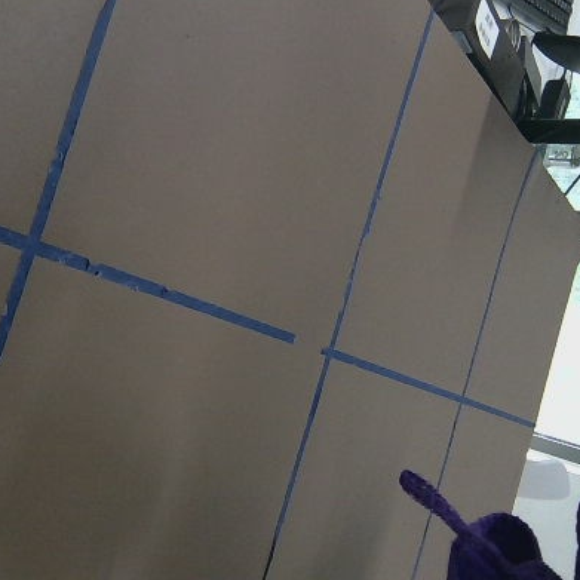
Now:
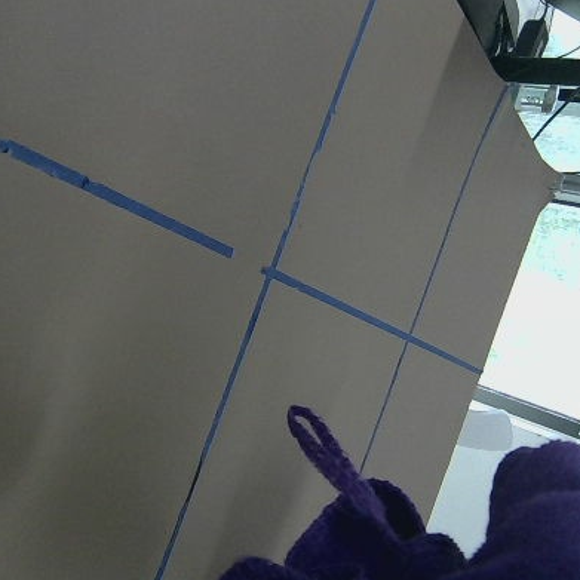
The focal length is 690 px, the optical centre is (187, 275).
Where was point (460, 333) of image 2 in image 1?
[511, 389]
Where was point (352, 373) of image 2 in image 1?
[410, 440]
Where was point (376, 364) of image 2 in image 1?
[432, 429]
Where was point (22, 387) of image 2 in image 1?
[115, 486]
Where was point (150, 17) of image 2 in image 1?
[213, 138]
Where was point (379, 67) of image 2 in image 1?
[416, 150]
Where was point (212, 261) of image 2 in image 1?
[276, 349]
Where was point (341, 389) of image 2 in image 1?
[402, 457]
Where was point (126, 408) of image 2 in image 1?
[206, 496]
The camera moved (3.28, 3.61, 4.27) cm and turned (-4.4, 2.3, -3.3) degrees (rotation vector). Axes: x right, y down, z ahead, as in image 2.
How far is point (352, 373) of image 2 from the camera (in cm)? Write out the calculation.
In image 1: (410, 440)
Lens distortion: small
With the camera's turn undone = (410, 440) rotated by (4.4, -2.3, 3.3) degrees = (369, 395)
Shift in y = 395 - 373 = 22 px
Pixels from centre = 395 - 275 = 120 px
Depth = (focal length * move down - pixels from centre * move ahead) / shift = (690 * 3.61 - 120 * 4.27) / 22 = (2490.9 - 512.4) / 22 = 1978.5 / 22 = 89.9 cm
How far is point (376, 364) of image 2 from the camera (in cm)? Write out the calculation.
In image 1: (432, 429)
Lens distortion: small
With the camera's turn undone = (432, 429) rotated by (4.4, -2.3, 3.3) degrees = (390, 385)
Shift in y = 385 - 364 = 21 px
Pixels from centre = 385 - 275 = 110 px
Depth = (focal length * move down - pixels from centre * move ahead) / shift = (690 * 3.61 - 110 * 4.27) / 21 = (2490.9 - 469.7) / 21 = 2021.2 / 21 = 96.2 cm
